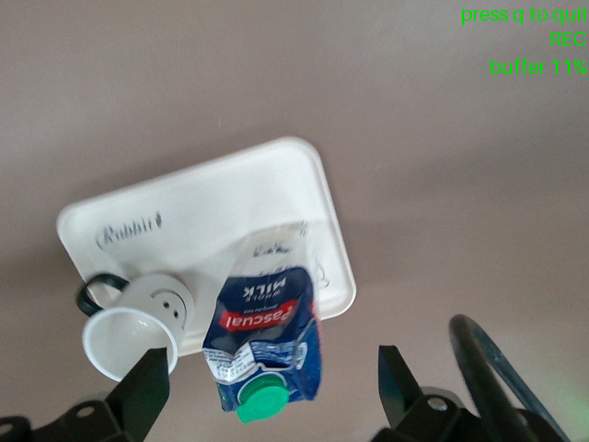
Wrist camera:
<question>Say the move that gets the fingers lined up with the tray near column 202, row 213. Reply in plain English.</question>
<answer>Move 9.2 cm to the left and 4.3 cm up.</answer>
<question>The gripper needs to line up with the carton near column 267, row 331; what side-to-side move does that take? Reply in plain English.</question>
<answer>I'd say 0.7 cm to the left.</answer>
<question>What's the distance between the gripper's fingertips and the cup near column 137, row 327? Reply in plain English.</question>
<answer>roughly 28.9 cm</answer>
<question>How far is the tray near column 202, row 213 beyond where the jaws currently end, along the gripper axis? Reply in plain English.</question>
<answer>Roughly 24.0 cm ahead of the tips.</answer>
